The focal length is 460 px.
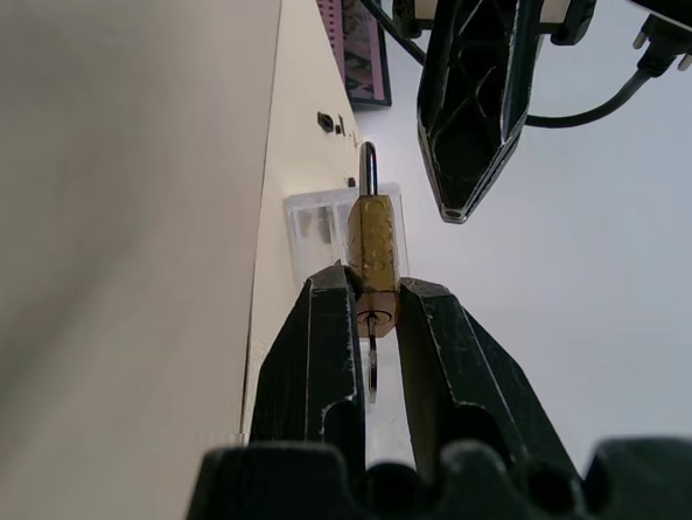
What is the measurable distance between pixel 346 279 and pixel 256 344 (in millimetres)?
227

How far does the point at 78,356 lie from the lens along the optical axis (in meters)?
0.176

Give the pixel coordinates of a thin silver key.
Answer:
(371,366)

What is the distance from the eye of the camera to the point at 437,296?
3.45 inches

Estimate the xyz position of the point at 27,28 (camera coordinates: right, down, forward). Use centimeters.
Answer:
(-11.6, -8.4, 16.4)

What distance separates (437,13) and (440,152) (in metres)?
0.041

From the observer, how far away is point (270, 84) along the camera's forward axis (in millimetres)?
431

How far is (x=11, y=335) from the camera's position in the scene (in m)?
0.148

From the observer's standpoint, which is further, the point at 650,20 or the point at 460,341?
the point at 650,20

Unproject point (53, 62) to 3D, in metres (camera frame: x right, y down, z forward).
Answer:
(-0.113, -0.076, 0.174)

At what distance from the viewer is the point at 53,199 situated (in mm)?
169

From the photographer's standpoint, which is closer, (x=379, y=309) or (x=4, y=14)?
(x=379, y=309)

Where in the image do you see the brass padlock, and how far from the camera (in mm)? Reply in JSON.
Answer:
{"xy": [376, 249], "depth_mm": 100}

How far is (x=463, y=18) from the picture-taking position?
122 millimetres

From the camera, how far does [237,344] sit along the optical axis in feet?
1.030

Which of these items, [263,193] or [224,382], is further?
[263,193]

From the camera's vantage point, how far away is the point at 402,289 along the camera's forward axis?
100 mm

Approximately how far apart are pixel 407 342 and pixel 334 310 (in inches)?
0.69

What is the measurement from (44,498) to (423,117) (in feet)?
0.579
